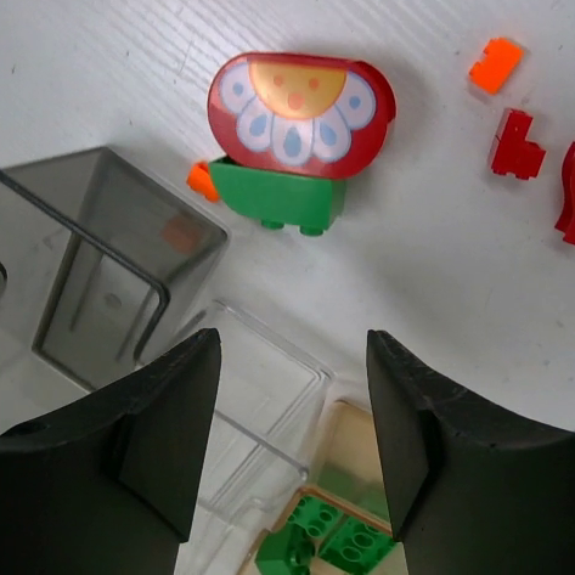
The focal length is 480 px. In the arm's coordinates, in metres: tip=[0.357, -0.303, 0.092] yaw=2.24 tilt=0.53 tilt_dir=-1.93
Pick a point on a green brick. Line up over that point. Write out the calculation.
Green brick: at (355, 547)
Going straight down, the gripper lands at: (342, 259)
Gap right in the image ≈ 0.015 m
Gap up in the image ≈ -0.176 m
Image right, in the arm's axes = (cos(yaw), sin(yaw)) = (cos(2.24), sin(2.24)) = (-0.620, 0.784)
Image up, in the arm's axes = (-sin(yaw), cos(yaw)) = (-0.784, -0.620)
Move = gap right · image right + gap up · image up = 0.015 · (-0.620, 0.784) + (-0.176) · (-0.784, -0.620) = (0.129, 0.121) m
Target = tip + move = (0.357, -0.303) + (0.129, 0.121) = (0.486, -0.182) m
Length of the move = √(0.129² + 0.121²) = 0.177 m
Already lined up (within 0.02 m)? 0.177 ≥ 0.02, so no
